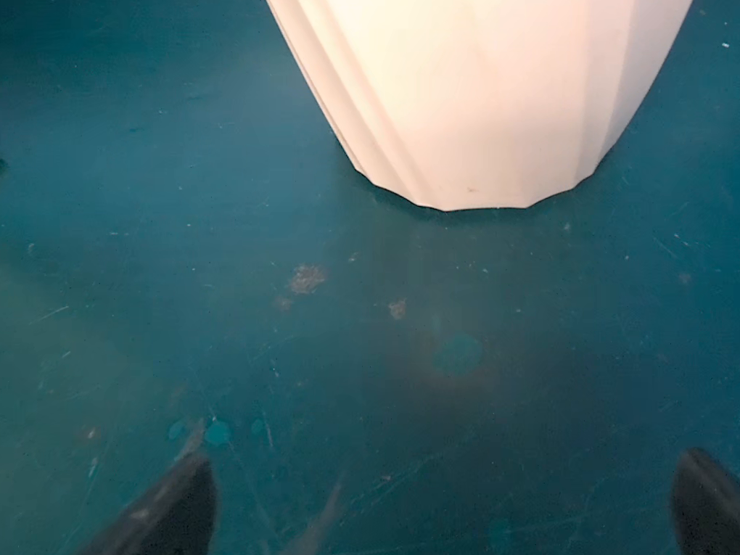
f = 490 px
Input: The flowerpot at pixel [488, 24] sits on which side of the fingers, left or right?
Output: Right
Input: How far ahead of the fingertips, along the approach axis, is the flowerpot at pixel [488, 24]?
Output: Roughly 83 mm
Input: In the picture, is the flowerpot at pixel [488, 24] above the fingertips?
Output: Yes
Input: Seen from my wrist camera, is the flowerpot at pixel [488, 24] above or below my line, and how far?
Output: Up by 70 mm
